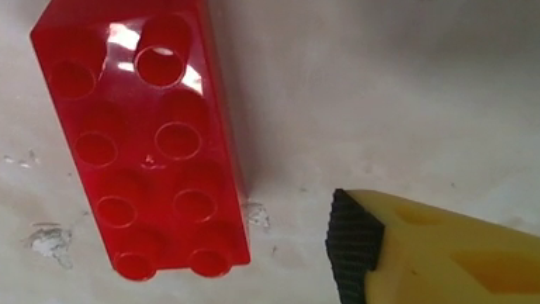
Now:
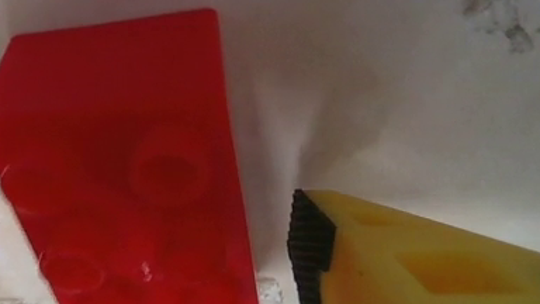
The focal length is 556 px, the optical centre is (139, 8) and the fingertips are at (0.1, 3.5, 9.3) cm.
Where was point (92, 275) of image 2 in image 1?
[110, 150]
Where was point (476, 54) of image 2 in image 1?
[394, 1]
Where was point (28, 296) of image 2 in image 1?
[64, 220]
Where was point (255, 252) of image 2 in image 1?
[244, 178]
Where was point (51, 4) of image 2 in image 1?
out of view
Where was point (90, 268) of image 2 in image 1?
[109, 144]
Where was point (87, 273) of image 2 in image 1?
[108, 149]
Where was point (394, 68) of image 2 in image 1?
[335, 13]
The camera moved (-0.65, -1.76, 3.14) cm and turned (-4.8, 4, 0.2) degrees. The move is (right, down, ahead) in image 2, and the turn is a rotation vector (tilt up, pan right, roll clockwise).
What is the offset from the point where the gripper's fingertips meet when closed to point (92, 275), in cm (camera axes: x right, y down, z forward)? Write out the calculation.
Same point in image 1: (110, 150)
Lens distortion: small
With the camera's turn undone = (110, 150) rotated by (4.8, -4, -0.2) degrees = (72, 102)
Disparity in y = 102 - 275 = -173 px
Pixels from centre = 102 - 8 = 94 px
Depth = (focal length × move down - pixels from centre × move ahead) / disparity = (556 × (-1.76) - 94 × 3.14) / (-173) = (-978.56 - 295.16) / (-173) = -1273.72 / (-173) = 7.4 cm
Right of the camera = (x - centre x) × depth / focal length = (92 - 139) × 7.4 / 556 = -0.6 cm
Down from the camera = (y - centre y) × depth / focal length = (275 - 8) × 7.4 / 556 = 3.6 cm
Offset = (right, down, depth) - fingertips = (-0.6, 3.6, 7.4) - (0.1, 3.5, 9.3) = (-0.7, 0.1, -1.9) cm
Would the fingertips close on that exact spot? yes
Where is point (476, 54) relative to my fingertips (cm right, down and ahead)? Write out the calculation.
Same point in image 1: (394, 1)
Lens distortion: small
With the camera's turn undone = (394, 1) rotated by (4.8, -4, -0.2) degrees = (349, -46)
Disparity in x = 349 - 476 = -127 px
Pixels from centre = 349 - 139 = 210 px
Depth = (focal length × move right - pixels from centre × move ahead) / disparity = (556 × (-0.65) - 210 × 3.14) / (-127) = (-361.4 - 659.4) / (-127) = -1020.8 / (-127) = 8.0 cm
Right of the camera = (x - centre x) × depth / focal length = (476 - 139) × 8.0 / 556 = 4.8 cm
Down from the camera = (y - centre y) × depth / focal length = (54 - 8) × 8.0 / 556 = 0.7 cm
Offset = (right, down, depth) - fingertips = (4.8, 0.7, 8.0) - (0.1, 3.5, 9.3) = (4.7, -2.8, -1.3) cm
Would the fingertips close on that exact spot? no
